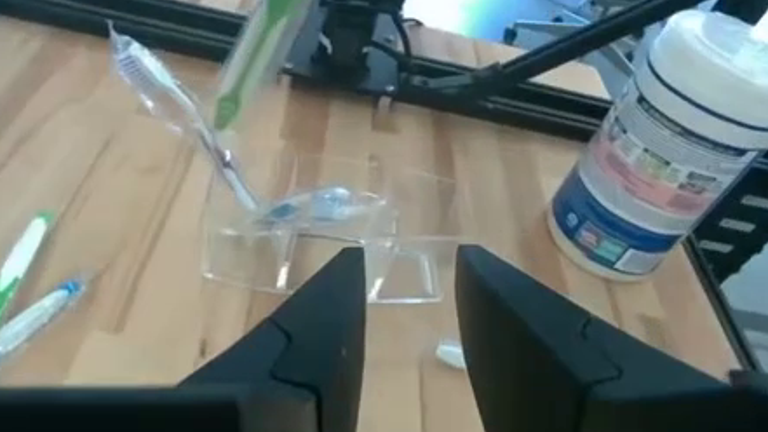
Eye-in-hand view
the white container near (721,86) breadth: 0.100 metres
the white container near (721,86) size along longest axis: 0.224 metres
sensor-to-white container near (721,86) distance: 0.367 metres
